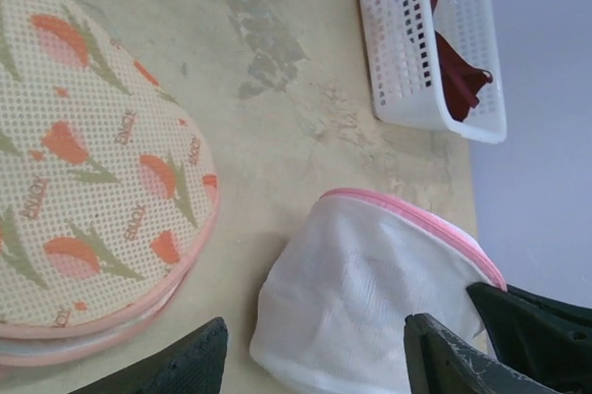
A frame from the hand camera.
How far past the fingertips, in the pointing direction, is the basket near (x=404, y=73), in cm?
about 40.3 centimeters
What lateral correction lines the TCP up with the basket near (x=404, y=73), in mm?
right: 75 millimeters
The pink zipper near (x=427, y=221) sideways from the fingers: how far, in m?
right: 0.063 meters
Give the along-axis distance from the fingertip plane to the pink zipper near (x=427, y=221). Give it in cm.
about 13.4 centimeters
